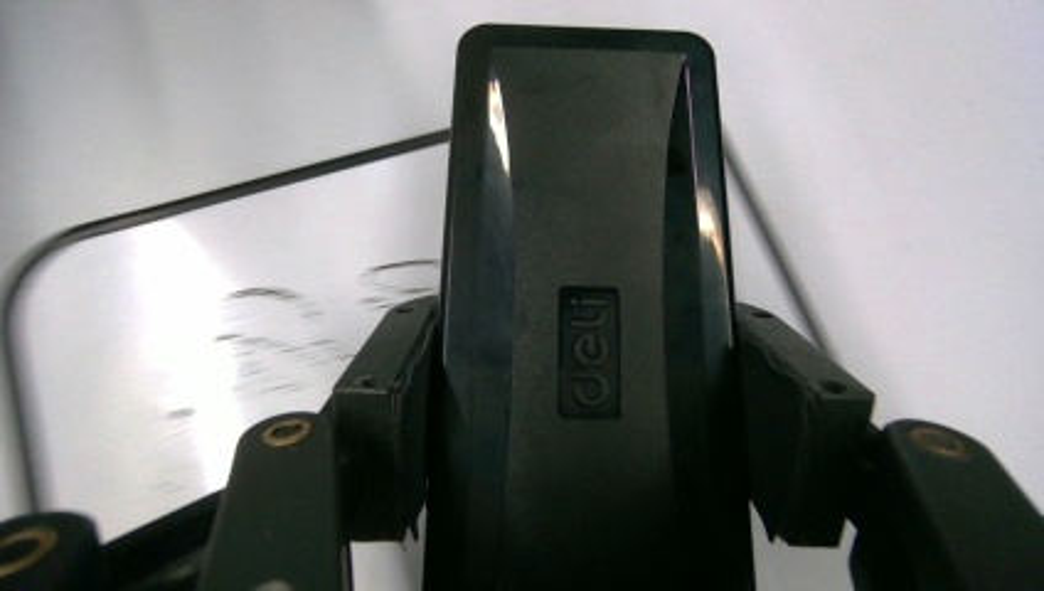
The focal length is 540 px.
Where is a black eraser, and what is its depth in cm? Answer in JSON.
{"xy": [579, 306], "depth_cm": 7.9}
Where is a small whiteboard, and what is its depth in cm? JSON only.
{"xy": [146, 345], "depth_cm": 10.7}
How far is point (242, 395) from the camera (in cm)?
10.7
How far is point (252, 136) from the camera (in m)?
0.124
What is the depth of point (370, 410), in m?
0.062
